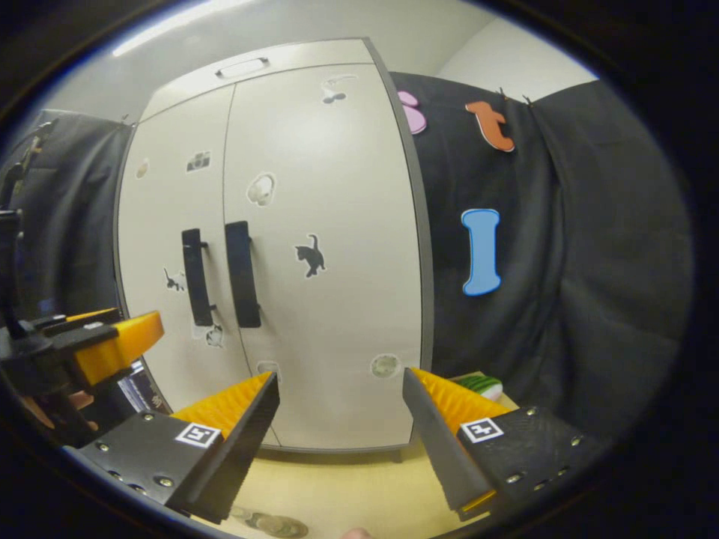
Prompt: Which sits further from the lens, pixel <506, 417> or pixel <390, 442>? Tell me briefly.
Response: Of pixel <390, 442> and pixel <506, 417>, the camera is farther from pixel <390, 442>.

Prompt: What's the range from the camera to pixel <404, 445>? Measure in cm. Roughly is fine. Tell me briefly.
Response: Pixel <404, 445> lies at roughly 35 cm from the camera.

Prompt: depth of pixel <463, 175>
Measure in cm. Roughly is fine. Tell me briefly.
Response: In camera coordinates, pixel <463, 175> has a depth of 66 cm.

